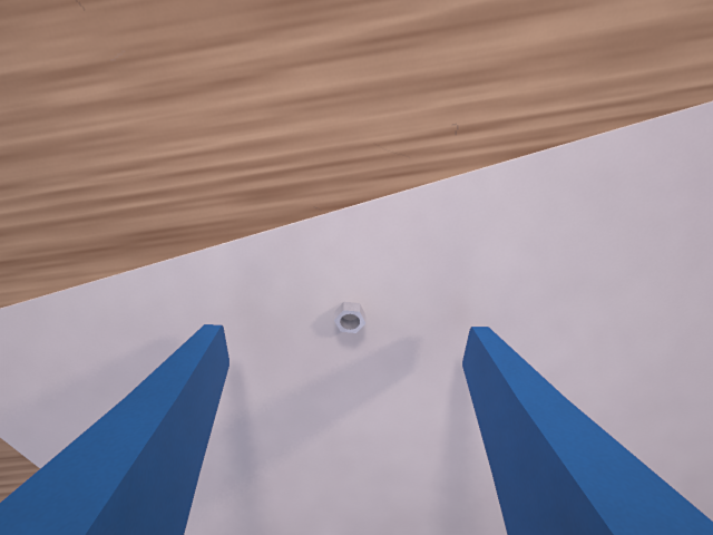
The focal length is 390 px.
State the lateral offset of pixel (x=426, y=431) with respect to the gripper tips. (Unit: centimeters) right 3.4 centimeters
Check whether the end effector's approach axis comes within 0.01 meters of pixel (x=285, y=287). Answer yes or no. no
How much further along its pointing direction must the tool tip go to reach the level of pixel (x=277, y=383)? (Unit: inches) 0.5 inches
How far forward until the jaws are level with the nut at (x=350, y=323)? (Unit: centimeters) 1.0 centimeters
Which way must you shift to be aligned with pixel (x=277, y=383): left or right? left
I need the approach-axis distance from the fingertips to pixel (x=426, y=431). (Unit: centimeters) 1.3 centimeters
